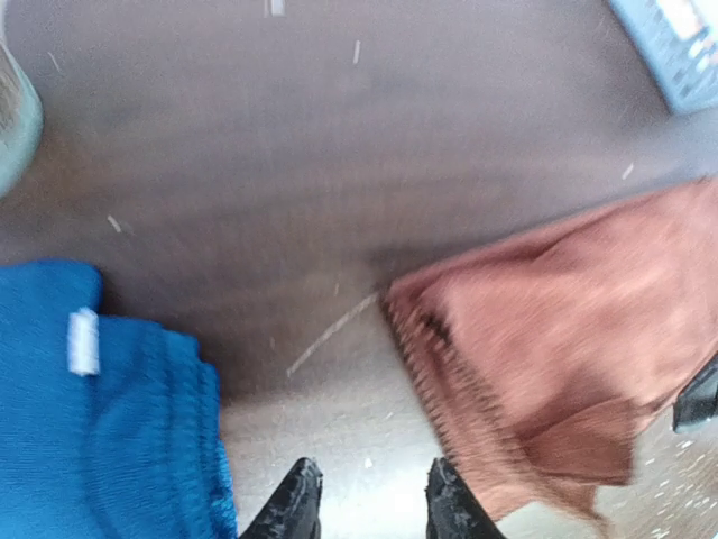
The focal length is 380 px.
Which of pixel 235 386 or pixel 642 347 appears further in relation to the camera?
pixel 642 347

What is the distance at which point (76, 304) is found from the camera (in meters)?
0.12

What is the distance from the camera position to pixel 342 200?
6.48 inches

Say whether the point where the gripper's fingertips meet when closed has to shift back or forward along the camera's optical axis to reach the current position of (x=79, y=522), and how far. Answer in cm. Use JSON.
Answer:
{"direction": "back", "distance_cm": 1.7}

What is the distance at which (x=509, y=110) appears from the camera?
19.6cm

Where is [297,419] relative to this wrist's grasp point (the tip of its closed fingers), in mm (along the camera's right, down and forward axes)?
(-31, 6, 57)

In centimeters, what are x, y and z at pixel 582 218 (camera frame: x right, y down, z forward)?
(13.0, -3.8, 20.2)

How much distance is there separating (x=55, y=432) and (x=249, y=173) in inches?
5.07

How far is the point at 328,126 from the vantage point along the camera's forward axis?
166 mm

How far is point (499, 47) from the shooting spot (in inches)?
7.91

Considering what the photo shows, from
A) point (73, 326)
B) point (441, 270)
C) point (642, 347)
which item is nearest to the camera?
point (73, 326)

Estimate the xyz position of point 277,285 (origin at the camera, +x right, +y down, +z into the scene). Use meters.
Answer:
(-0.038, 0.002, 0.154)

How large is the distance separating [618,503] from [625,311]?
0.14m

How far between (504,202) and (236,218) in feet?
0.43

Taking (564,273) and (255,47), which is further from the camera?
(564,273)

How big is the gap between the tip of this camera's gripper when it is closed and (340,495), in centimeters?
7.4

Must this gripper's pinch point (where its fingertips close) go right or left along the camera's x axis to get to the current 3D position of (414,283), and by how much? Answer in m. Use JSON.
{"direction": "right", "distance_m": 0.020}

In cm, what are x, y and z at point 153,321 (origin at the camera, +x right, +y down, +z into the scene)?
(-8.9, 1.7, 13.9)

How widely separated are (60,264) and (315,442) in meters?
0.14

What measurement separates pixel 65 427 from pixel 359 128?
17.4cm

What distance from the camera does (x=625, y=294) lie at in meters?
0.21

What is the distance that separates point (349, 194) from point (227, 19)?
120mm

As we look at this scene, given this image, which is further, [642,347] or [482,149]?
[642,347]

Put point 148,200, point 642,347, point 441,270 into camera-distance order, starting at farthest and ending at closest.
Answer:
point 642,347, point 441,270, point 148,200

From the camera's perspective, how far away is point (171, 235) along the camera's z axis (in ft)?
0.47

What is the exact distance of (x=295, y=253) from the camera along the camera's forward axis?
0.16 m

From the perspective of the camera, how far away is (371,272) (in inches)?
6.49
